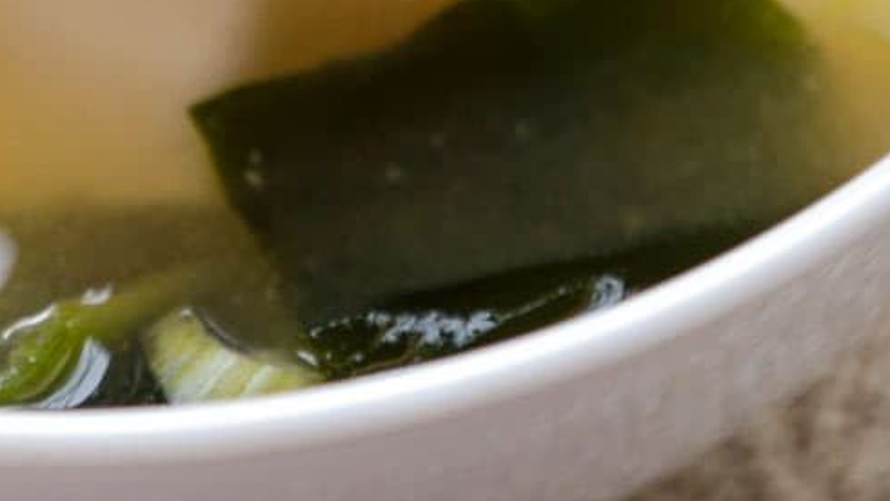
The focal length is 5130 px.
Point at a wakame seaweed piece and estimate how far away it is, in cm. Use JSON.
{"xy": [536, 127], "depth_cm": 20.8}
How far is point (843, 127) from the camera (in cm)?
21.0
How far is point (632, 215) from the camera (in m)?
0.21
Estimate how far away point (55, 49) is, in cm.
21.3
